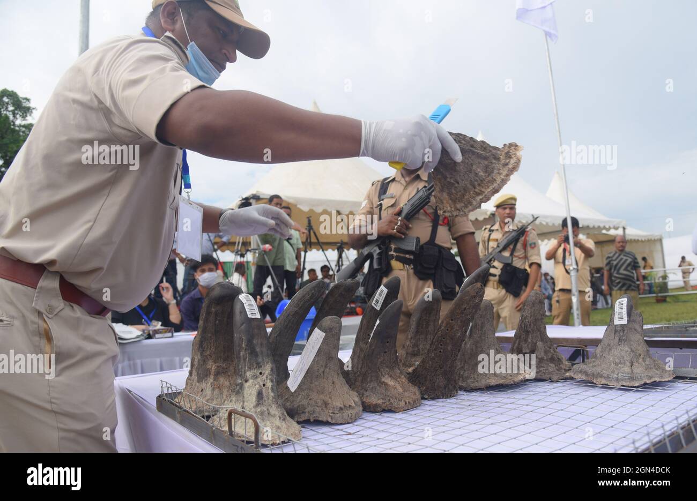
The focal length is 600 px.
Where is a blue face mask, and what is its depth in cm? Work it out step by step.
Location: (199, 61)
Edges: (179, 11), (210, 84)
Size in the image = sqrt((210 - 179)**2 + (84 - 11)**2) = 79 px
Real size ~ 17.9 cm
Depth = focal length * real size / size in the image = 600 * 17.9 / 79 = 135.9 cm
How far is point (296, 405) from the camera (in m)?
1.14
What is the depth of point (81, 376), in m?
1.16
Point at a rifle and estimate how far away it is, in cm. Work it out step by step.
Location: (397, 242)
Edges: (336, 281), (435, 189)
Size in the image = sqrt((435 - 336)**2 + (281 - 189)**2) = 135 px
Real size ~ 51.8 cm
Depth = focal length * real size / size in the image = 600 * 51.8 / 135 = 230.2 cm
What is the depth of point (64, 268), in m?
1.15
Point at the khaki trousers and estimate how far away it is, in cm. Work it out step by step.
Location: (410, 300)
Edges: (400, 350), (413, 270)
Size in the image = sqrt((413 - 400)**2 + (350 - 270)**2) = 81 px
Real size ~ 32.4 cm
Depth = focal length * real size / size in the image = 600 * 32.4 / 81 = 240.0 cm
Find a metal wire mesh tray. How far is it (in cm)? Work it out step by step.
Location: (216, 426)
Edges: (156, 399), (313, 451)
Size in the image = sqrt((313 - 156)**2 + (451 - 399)**2) = 165 px
Real size ~ 28.8 cm
Depth = focal length * real size / size in the image = 600 * 28.8 / 165 = 104.7 cm
